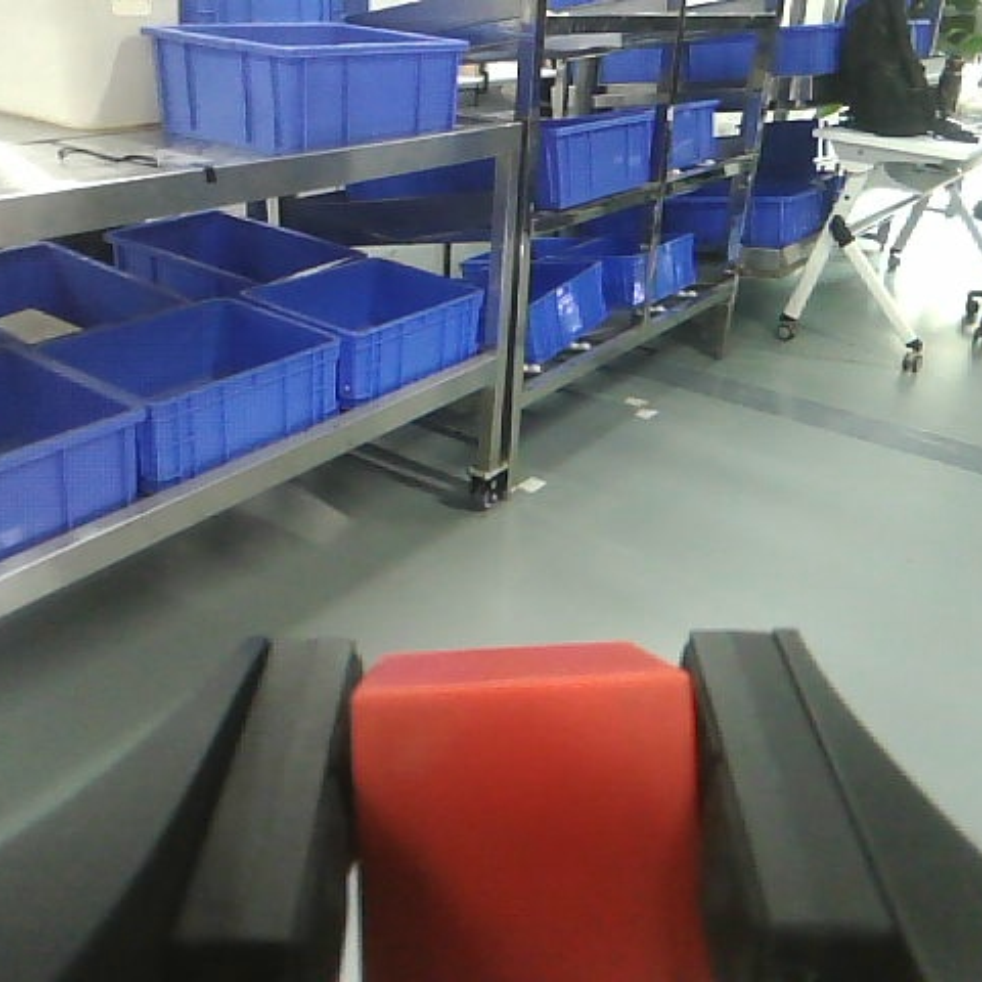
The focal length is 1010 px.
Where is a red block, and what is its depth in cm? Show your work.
Location: (526, 776)
Edges: (359, 828), (696, 809)
Apparent size = sqrt((696 - 359)^2 + (828 - 809)^2) = 338 px
True size ≈ 3.2 cm
Depth = focal length * true size / apparent size = 1010 * 3.2 / 338 = 9.6 cm
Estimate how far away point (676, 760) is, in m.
0.10
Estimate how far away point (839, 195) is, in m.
3.40
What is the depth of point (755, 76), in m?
3.02
